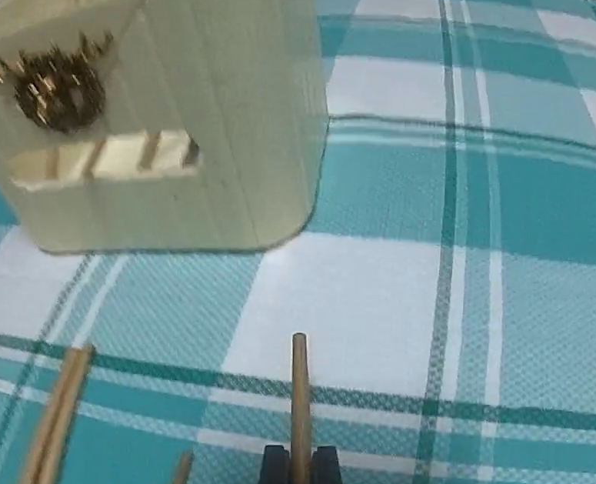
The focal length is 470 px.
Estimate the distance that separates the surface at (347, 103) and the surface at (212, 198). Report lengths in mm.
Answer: Estimated: 137 millimetres.
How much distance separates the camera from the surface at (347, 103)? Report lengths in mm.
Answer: It's about 288 millimetres away.
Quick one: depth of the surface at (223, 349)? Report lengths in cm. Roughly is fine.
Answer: 18 centimetres.
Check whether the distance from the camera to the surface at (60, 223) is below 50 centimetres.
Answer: yep
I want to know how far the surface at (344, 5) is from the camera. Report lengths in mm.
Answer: I'd estimate 416 millimetres.
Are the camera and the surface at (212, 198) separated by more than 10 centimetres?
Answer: yep
